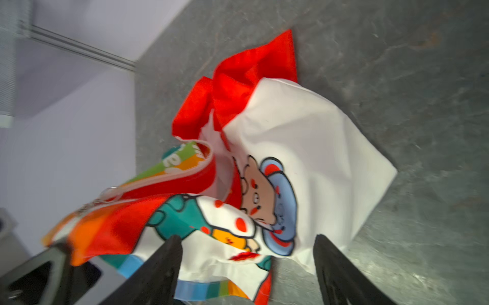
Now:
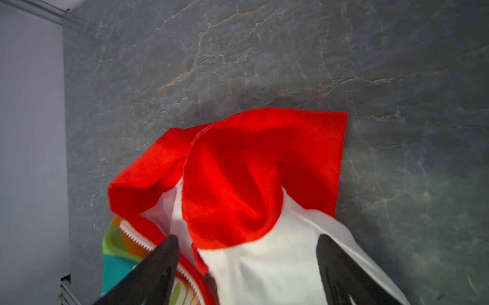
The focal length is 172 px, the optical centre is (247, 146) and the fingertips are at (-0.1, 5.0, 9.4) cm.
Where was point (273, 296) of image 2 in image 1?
[264, 126]
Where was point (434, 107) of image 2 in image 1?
[333, 10]
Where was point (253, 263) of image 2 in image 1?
[251, 113]
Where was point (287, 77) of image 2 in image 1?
[263, 32]
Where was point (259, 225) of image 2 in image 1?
[249, 91]
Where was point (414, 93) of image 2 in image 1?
[323, 8]
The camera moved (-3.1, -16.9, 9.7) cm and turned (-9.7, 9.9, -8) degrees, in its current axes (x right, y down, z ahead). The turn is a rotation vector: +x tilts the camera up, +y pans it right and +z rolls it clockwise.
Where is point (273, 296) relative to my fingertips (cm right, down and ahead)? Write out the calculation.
Same point in image 1: (264, 126)
Lens distortion: small
With the camera's turn undone = (264, 126) rotated by (9.7, -9.9, 8) degrees = (239, 96)
Parallax in y = 96 - 296 = -200 px
Pixels from centre = 96 - 146 = -50 px
Depth = (focal length * move down - pixels from centre * move ahead) / parallax = (172 * (-16.9) - (-50) * 9.7) / (-200) = (-2906.8 - (-485)) / (-200) = -2421.8 / (-200) = 12.1 cm
Right of the camera: about 1.9 cm
Down from the camera: about 9.9 cm
From the fingertips = (right, down, depth) - fingertips = (1.9, 9.9, 12.1) - (-0.1, 5.0, 9.4) = (2.0, 4.9, 2.7) cm
If I closed now, would that point be between the fingertips? no
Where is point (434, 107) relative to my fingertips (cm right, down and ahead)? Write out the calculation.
Same point in image 1: (333, 10)
Lens distortion: small, but non-square pixels can throw off triangulation
Depth by eye: about 12.1 cm
Right of the camera: about 13.3 cm
Down from the camera: about -2.6 cm
From the fingertips = (right, down, depth) - fingertips = (13.3, -2.6, 12.1) - (-0.1, 5.0, 9.4) = (13.4, -7.6, 2.7) cm
If I closed now, would that point be between the fingertips? no
